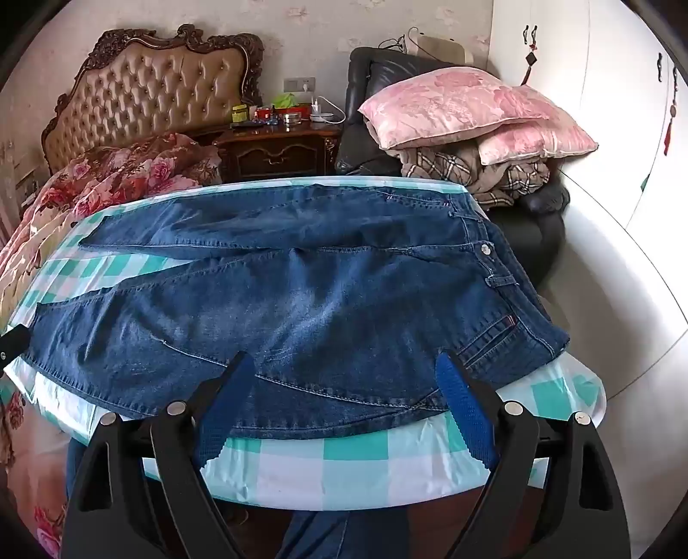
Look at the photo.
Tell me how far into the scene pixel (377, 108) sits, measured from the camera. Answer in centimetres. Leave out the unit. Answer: 76.3
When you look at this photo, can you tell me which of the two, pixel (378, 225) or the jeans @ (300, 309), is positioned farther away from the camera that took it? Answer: pixel (378, 225)
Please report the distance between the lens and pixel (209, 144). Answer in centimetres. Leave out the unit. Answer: 125.1
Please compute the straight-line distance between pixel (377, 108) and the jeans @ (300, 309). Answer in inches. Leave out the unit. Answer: 31.7
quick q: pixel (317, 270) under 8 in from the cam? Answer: Nope.
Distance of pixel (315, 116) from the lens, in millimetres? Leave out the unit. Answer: 1115
